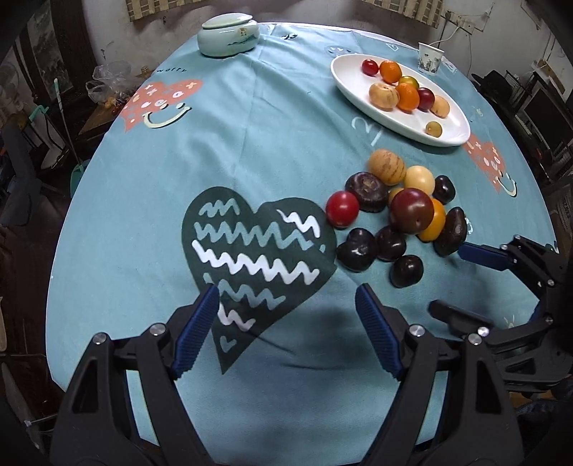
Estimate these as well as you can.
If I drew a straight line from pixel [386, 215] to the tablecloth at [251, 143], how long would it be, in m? 0.162
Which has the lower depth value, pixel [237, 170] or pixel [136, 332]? pixel [136, 332]
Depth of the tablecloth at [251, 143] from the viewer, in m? 0.230
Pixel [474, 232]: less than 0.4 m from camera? Yes.
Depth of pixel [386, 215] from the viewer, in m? 0.201
